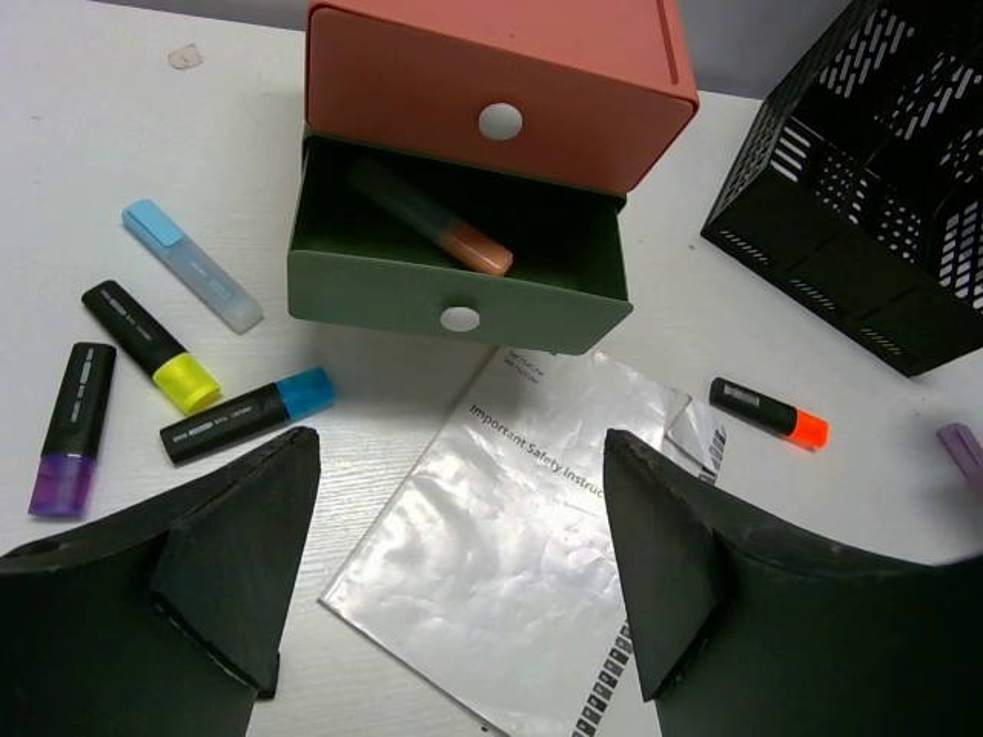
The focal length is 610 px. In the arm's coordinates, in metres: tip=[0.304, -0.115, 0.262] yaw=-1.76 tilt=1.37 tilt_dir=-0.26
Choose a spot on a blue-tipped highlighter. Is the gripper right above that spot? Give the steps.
Blue-tipped highlighter: at (281, 403)
Going straight down, the gripper lands at: (343, 581)
Error right in the image ≈ -0.051 m
Error up in the image ≈ 0.103 m
Image right, in the arm's axes = (cos(yaw), sin(yaw)) = (cos(-1.76), sin(-1.76)) = (-0.188, -0.982)
Image up, in the arm's axes = (-sin(yaw), cos(yaw)) = (0.982, -0.188)
Move = error right × image right + error up × image up = -0.051 × (-0.188, -0.982) + 0.103 × (0.982, -0.188) = (0.111, 0.031) m
Goal = tip + move = (0.304, -0.115) + (0.111, 0.031) = (0.415, -0.084) m
Length of the move = √(0.111² + 0.031²) = 0.115 m
Lined up (within 0.02 m)? 0.115 ≥ 0.02, so no
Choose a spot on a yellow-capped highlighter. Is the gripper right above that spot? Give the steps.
Yellow-capped highlighter: at (142, 337)
Going straight down, the gripper lands at: (343, 581)
Error right in the image ≈ -0.141 m
Error up in the image ≈ 0.136 m
Image right, in the arm's axes = (cos(yaw), sin(yaw)) = (cos(-1.76), sin(-1.76)) = (-0.188, -0.982)
Image up, in the arm's axes = (-sin(yaw), cos(yaw)) = (0.982, -0.188)
Move = error right × image right + error up × image up = -0.141 × (-0.188, -0.982) + 0.136 × (0.982, -0.188) = (0.160, 0.113) m
Goal = tip + move = (0.304, -0.115) + (0.160, 0.113) = (0.464, -0.002) m
Length of the move = √(0.160² + 0.113²) = 0.196 m
Lined up (within 0.02 m)? 0.196 ≥ 0.02, so no
